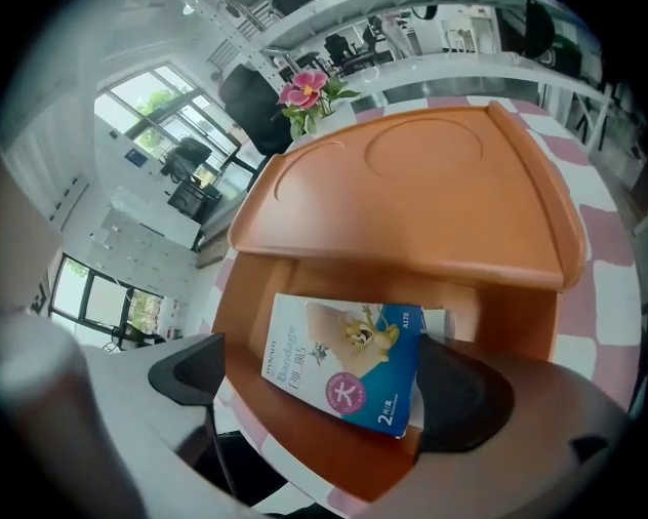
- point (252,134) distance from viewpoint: 0.945 m
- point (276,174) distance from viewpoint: 0.169 m
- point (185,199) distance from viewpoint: 2.291 m
